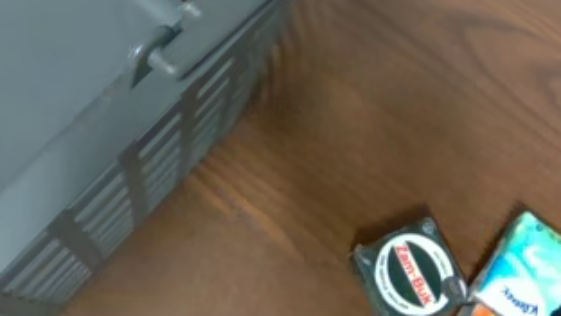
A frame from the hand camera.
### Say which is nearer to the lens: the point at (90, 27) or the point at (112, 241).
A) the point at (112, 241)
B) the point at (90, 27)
A

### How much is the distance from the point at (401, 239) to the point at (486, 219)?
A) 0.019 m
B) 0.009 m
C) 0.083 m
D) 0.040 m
C

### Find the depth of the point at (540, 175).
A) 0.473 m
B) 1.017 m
A

